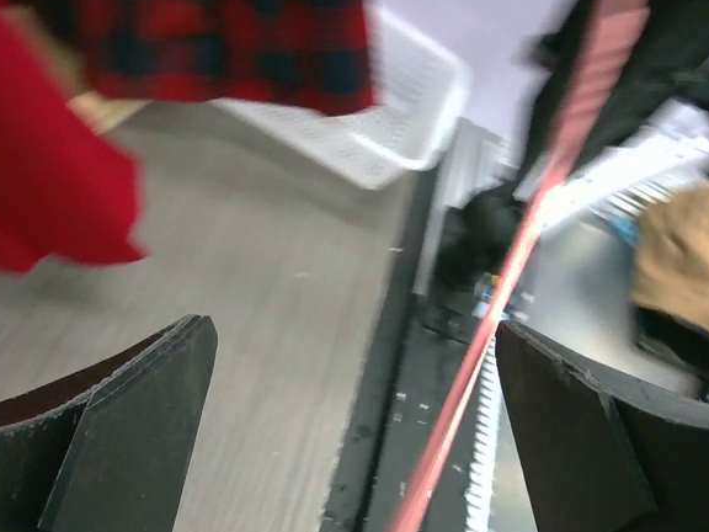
[INFO] depth order the spot at x=262, y=478 vs the spot at x=544, y=301 - farther: The spot at x=544, y=301.
[INFO] the spot at x=575, y=461 observed depth: 9.4 centimeters.
[INFO] closer: the spot at x=623, y=283 or the spot at x=576, y=149: The spot at x=576, y=149.
[INFO] deeper of the spot at x=325, y=137 and the spot at x=425, y=446: The spot at x=325, y=137.
